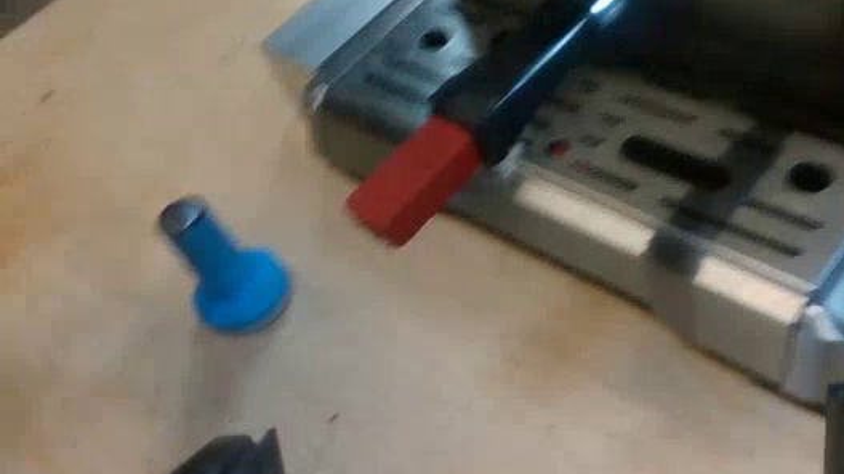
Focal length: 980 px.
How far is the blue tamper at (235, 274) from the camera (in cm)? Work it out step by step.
Physical size: about 7.3 cm
Edges: (202, 199), (259, 329)
Size in pixels = sqrt((259 - 202)^2 + (329 - 199)^2) = 142 px
Distance = focal length * physical size / size in pixels = 980 * 7.3 / 142 = 50.4 cm
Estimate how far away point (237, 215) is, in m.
0.562
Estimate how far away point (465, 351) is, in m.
0.467
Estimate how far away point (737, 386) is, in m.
0.424
